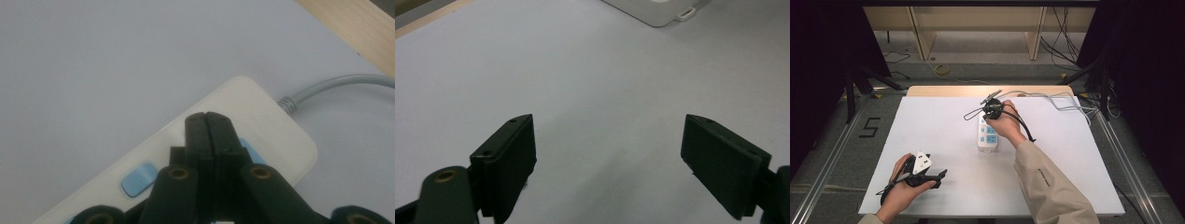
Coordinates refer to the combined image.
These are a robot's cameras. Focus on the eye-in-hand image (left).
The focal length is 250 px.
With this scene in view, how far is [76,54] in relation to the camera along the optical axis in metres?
0.185

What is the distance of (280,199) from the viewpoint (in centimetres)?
6.1

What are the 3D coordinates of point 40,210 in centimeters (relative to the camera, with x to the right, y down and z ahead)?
(-9.4, 5.9, 14.2)

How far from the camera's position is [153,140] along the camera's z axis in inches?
5.45

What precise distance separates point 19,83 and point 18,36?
1.61 inches

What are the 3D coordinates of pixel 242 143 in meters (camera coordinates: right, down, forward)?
(0.026, 0.018, 0.145)

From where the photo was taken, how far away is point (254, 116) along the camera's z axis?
0.154 m

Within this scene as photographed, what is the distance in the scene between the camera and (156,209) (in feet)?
0.184

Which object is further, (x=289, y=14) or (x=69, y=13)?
(x=289, y=14)

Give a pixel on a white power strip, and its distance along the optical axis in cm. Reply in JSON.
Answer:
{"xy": [262, 116], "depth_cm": 15.5}

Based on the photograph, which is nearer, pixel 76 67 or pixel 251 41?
pixel 76 67

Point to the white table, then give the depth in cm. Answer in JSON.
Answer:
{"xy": [67, 65], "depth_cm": 18.1}

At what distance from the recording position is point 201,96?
18.8 centimetres

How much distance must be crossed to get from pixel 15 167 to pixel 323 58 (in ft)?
0.812

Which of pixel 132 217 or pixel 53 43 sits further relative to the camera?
pixel 53 43

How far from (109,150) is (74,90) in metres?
0.052

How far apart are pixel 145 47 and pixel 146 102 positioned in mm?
48

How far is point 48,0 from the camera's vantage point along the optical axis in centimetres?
20.0

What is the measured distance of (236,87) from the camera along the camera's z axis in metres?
0.161
